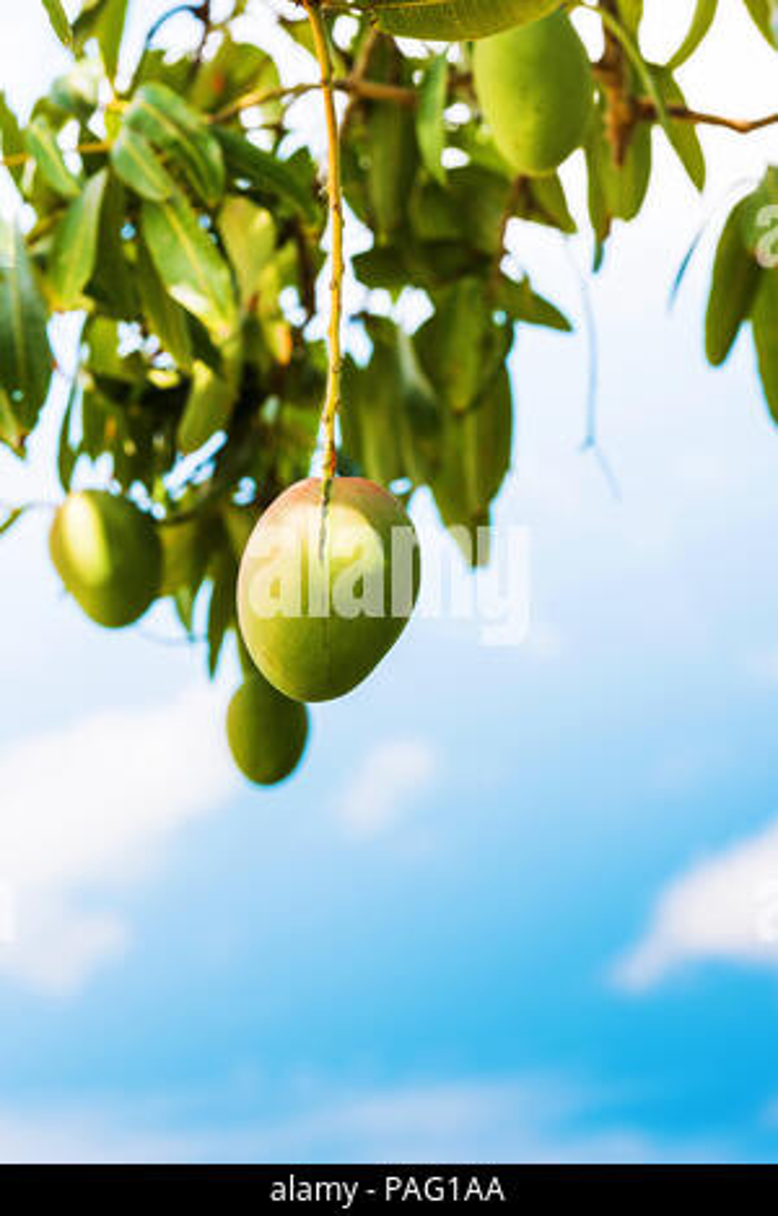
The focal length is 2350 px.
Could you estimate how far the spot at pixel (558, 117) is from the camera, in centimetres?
155.8

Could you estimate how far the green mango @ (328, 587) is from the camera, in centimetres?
109.3

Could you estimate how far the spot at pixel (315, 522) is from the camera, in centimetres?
109.3

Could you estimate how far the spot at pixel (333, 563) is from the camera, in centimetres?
109.2

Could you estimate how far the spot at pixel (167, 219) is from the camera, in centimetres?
160.5

